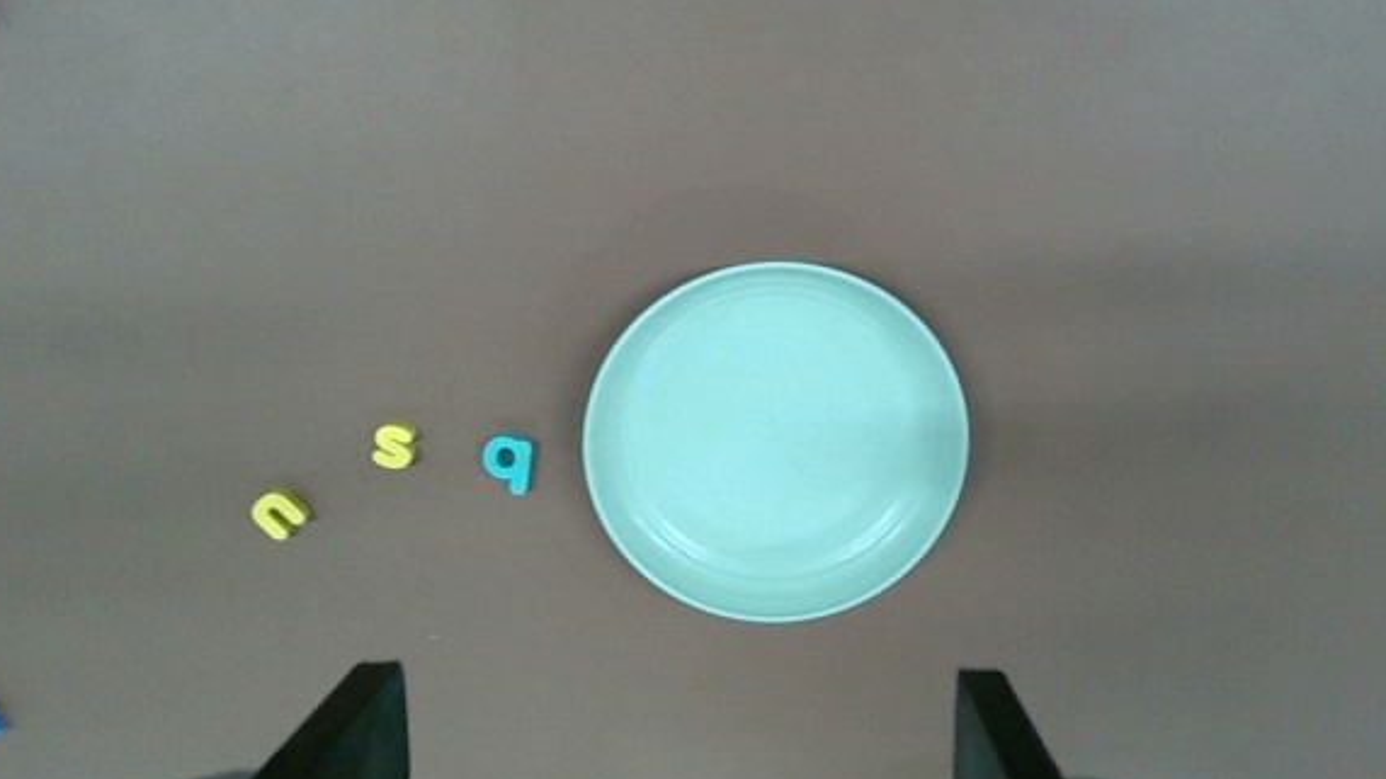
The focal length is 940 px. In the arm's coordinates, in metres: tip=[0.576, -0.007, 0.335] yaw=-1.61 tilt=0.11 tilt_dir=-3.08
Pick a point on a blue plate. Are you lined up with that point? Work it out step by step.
Blue plate: pixel (775, 423)
Where the gripper would land: (715, 318)
Error right in the image ≈ 0.030 m
Error up in the image ≈ -0.059 m
Image right, in the arm's axes = (cos(yaw), sin(yaw)) = (cos(-1.61), sin(-1.61)) = (-0.039, -0.999)
Image up, in the arm's axes = (-sin(yaw), cos(yaw)) = (0.999, -0.039)
Move = error right · image right + error up · image up = 0.030 · (-0.039, -0.999) + (-0.059) · (0.999, -0.039) = (-0.060, -0.028) m
Goal = tip + move = (0.576, -0.007) + (-0.060, -0.028) = (0.516, -0.035) m
Length of the move = √((-0.060)² + (-0.028)²) = 0.066 m
Lined up (within 0.02 m)? 0.066 ≥ 0.02, so no
